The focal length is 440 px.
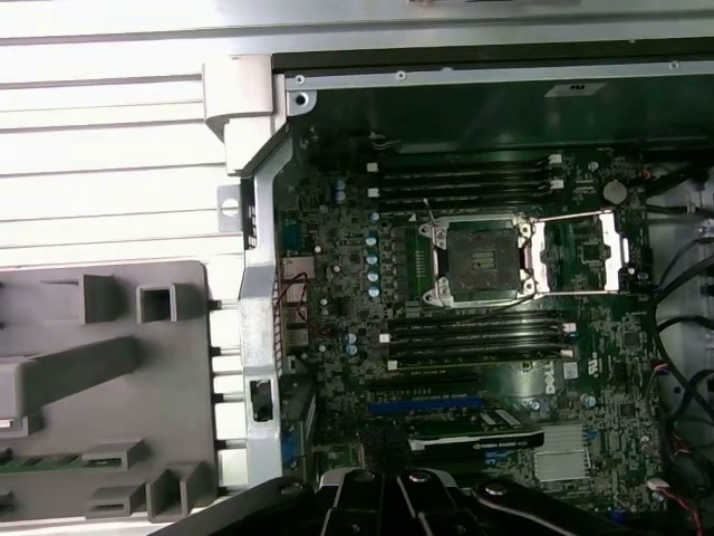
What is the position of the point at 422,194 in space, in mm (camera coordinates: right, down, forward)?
(55, -64, 364)

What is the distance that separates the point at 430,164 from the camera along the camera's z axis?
1.195 ft

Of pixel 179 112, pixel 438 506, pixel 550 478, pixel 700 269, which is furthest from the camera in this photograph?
pixel 179 112

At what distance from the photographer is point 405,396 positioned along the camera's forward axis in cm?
35.9

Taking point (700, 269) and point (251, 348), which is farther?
point (700, 269)

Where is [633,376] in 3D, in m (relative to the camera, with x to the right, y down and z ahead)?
(0.232, 0.087, 0.365)

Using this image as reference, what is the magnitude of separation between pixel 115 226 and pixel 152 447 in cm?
19.1

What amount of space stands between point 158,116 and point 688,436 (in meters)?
0.527

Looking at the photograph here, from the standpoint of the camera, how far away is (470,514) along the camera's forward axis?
0.301ft

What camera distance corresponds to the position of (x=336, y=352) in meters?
0.360

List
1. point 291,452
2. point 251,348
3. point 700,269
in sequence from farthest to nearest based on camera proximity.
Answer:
1. point 700,269
2. point 291,452
3. point 251,348

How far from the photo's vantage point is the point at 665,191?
38.6cm

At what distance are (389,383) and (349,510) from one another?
0.271 m

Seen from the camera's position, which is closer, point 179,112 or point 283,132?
point 283,132

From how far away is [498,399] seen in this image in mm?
362

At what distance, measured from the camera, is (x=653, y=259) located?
38.1cm

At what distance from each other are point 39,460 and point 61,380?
14.1 centimetres

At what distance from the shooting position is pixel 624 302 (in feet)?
1.203

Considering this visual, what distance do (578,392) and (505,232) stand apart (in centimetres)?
14.5

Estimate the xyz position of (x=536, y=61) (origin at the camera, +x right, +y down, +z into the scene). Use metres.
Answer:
(0.089, -0.104, 0.217)

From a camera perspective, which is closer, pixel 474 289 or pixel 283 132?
pixel 283 132

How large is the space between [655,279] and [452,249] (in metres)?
0.182

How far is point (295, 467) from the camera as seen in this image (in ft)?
0.809
